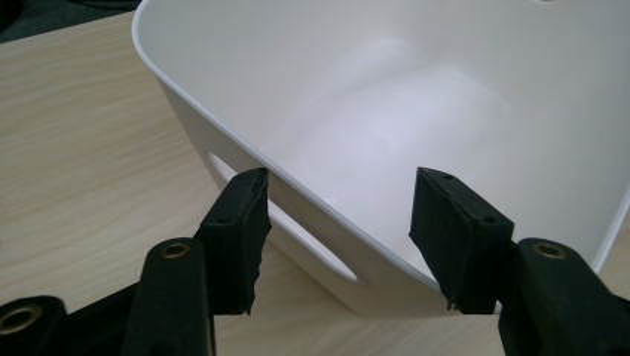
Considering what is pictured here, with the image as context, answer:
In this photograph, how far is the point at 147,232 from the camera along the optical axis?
0.234 m

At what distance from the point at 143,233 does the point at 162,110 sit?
112mm

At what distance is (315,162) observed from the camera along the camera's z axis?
0.883ft

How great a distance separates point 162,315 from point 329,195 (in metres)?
0.208

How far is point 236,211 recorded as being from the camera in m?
0.077

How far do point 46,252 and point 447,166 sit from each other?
1.024 ft

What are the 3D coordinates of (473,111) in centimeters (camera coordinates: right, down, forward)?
(14.9, -6.3, 30.3)

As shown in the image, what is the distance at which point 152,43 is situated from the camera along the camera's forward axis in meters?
0.151

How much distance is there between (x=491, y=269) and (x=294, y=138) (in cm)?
21.6

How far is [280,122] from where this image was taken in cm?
27.1

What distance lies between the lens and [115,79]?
29.7 cm

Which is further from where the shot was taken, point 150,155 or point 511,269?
point 150,155

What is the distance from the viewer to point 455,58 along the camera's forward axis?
1.024 feet

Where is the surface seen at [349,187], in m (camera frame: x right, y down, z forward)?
(0.028, 0.008, 0.262)

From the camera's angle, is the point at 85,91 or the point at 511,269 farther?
the point at 85,91

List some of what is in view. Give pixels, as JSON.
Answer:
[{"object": "bin", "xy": [223, 111]}]

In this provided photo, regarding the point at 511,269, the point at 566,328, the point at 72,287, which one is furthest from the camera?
the point at 72,287

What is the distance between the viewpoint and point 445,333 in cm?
21.1
